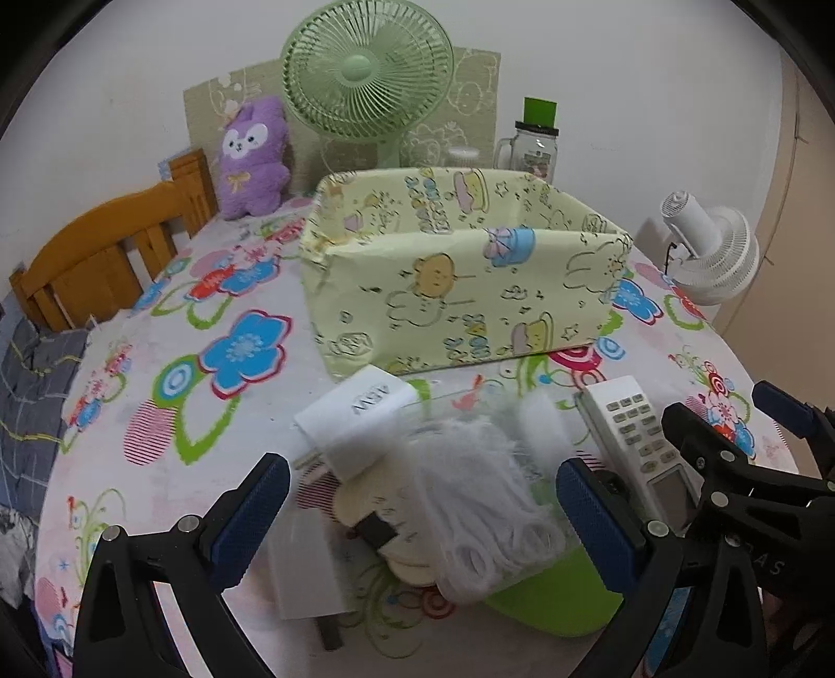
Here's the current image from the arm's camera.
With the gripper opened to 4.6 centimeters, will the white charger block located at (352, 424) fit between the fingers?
No
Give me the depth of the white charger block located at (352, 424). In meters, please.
Close to 0.155 meters.
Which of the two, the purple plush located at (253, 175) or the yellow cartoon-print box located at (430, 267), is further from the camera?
I think the purple plush.
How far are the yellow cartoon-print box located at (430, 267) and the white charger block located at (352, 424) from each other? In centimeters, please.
About 8.6 centimeters, straight-line.
